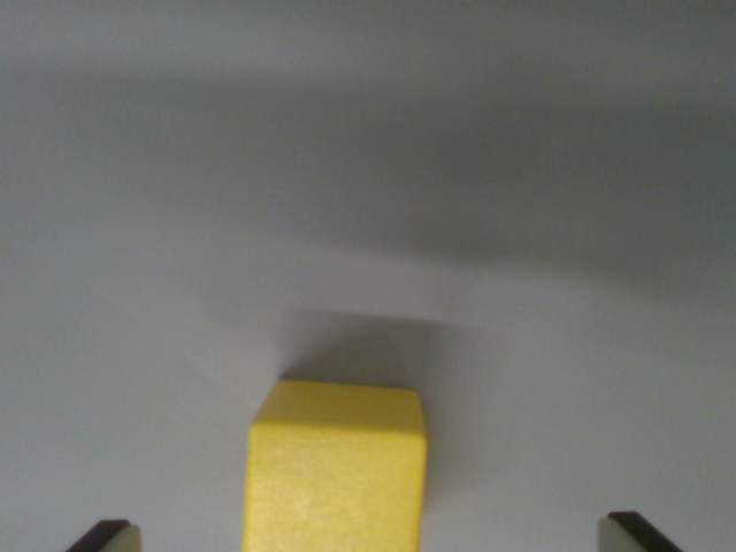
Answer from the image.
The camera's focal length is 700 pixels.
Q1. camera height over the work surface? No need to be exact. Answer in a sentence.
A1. The camera is at 206 mm.

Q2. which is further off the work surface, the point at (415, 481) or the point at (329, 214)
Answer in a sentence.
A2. The point at (415, 481) is higher.

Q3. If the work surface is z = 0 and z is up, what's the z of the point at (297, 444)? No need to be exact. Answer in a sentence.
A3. It's 41 mm up.

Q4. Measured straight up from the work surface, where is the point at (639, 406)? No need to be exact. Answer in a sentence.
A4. Its height is 0 mm.

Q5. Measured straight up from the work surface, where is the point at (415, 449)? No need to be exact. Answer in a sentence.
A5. It's 40 mm up.

